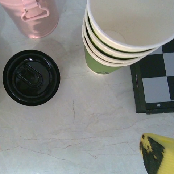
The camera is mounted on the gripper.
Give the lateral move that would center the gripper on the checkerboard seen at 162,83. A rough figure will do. 16cm to the right
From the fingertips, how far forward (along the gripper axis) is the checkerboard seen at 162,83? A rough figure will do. 15cm
